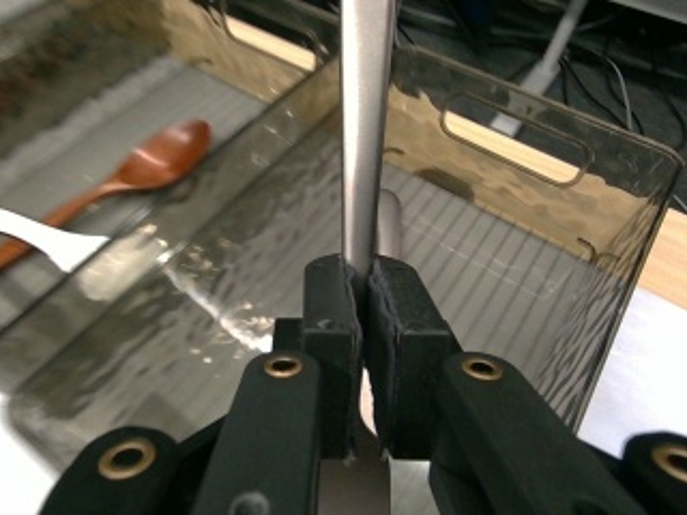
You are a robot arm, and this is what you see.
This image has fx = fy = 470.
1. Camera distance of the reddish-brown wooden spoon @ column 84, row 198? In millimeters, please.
Maybe 271 mm.
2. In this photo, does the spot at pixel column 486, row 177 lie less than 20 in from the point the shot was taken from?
yes
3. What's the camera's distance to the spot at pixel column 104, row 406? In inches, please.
I'd say 8.5 in.
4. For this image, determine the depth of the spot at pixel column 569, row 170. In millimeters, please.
262 mm or so.
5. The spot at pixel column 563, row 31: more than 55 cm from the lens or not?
yes
